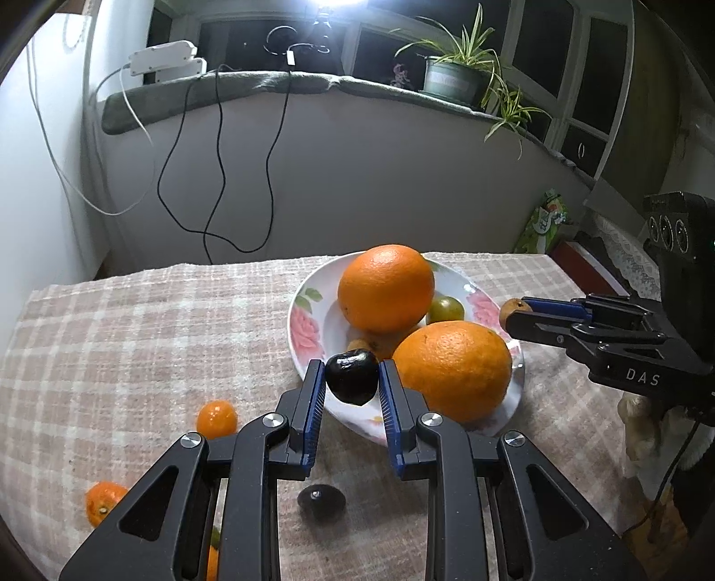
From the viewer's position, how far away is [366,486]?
133 millimetres

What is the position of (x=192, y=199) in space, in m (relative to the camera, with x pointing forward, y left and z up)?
(0.418, 0.292, 0.176)

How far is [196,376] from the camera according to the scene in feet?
0.535

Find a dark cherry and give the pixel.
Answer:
(351,377)

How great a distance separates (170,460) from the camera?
5.4cm

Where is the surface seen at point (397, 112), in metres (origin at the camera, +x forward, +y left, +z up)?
(0.440, -0.087, 0.356)

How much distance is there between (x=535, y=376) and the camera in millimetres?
207

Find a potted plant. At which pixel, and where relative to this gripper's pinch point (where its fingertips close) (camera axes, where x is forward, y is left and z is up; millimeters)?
(455, 75), offset (311, -234, 537)

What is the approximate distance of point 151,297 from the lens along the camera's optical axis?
0.200m

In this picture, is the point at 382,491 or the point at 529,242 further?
the point at 529,242

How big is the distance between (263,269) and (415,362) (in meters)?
0.180

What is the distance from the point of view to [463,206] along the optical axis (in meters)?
0.654

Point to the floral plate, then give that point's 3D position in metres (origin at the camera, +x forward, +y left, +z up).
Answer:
(308, 330), at (0.179, 0.029, -0.022)

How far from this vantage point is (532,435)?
164mm

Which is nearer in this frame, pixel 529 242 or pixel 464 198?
pixel 464 198

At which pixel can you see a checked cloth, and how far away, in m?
[133,335], 0.170 m

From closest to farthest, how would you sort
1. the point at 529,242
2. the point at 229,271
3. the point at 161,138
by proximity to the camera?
1. the point at 229,271
2. the point at 161,138
3. the point at 529,242

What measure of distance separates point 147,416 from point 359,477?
142mm

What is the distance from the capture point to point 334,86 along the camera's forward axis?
1.225 feet

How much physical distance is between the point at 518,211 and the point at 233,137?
31.79 inches

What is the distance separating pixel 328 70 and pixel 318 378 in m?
1.303
